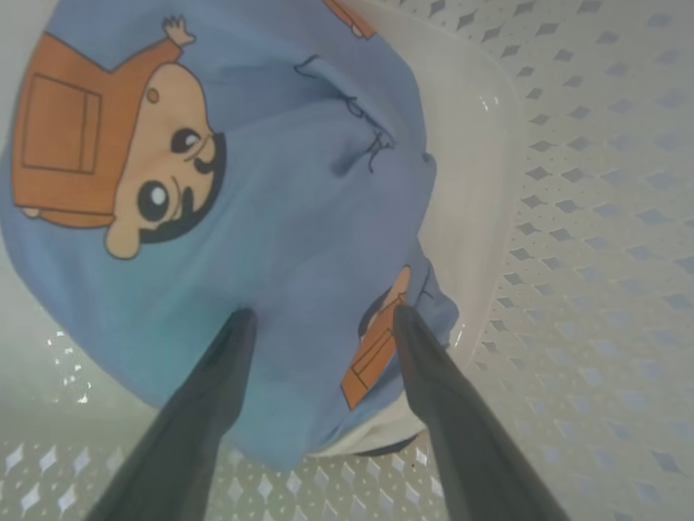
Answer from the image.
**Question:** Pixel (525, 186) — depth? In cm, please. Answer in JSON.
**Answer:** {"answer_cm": 16.9}

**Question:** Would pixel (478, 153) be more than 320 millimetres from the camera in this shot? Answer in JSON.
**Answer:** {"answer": false}

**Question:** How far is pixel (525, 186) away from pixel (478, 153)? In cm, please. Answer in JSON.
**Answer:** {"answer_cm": 2.9}

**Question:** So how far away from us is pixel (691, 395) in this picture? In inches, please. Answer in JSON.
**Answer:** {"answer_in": 4.2}

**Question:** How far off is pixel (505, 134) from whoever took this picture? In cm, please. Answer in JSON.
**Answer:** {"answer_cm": 17.5}

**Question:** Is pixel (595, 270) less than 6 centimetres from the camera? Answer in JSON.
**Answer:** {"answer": false}

